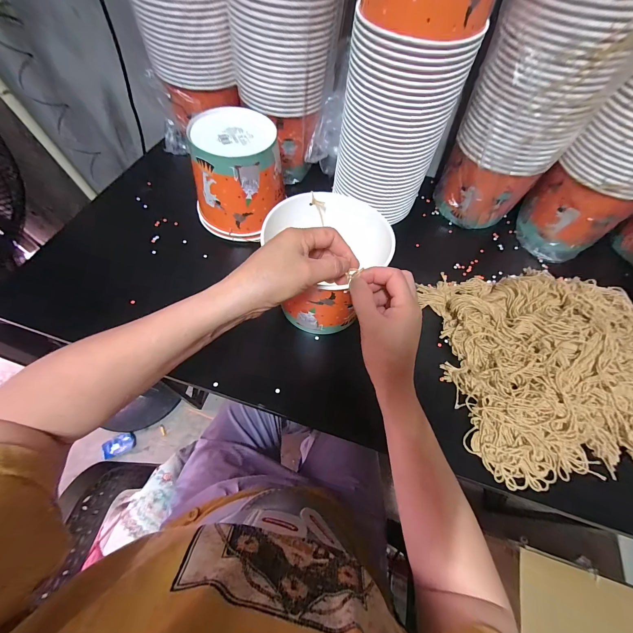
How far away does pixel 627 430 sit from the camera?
353 millimetres

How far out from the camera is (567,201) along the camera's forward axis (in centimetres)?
48.1

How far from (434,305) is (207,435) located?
498mm

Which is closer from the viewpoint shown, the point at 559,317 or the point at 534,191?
the point at 559,317

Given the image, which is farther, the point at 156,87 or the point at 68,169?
the point at 68,169

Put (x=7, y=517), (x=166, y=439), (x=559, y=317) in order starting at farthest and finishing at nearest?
(x=166, y=439), (x=559, y=317), (x=7, y=517)

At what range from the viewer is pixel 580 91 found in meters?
0.355

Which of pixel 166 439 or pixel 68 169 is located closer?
pixel 68 169

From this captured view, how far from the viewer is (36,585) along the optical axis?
0.554ft

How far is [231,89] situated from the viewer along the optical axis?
500 mm

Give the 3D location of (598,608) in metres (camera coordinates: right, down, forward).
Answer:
(0.523, 0.541, 0.527)

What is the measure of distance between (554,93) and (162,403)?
1.326 metres

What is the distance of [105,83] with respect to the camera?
2.376ft

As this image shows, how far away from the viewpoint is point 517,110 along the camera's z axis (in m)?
0.371

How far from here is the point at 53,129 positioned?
2.276 feet

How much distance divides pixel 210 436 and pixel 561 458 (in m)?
0.559

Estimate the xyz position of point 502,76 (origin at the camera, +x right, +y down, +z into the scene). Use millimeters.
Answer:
(251, -324, 386)

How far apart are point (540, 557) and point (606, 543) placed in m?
0.718

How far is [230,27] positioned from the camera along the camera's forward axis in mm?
440

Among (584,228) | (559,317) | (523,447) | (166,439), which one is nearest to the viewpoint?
(523,447)

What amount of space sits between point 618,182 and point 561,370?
300 mm

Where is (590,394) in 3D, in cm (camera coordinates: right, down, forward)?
(34.8, 10.0, 36.3)

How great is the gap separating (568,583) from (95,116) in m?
1.587
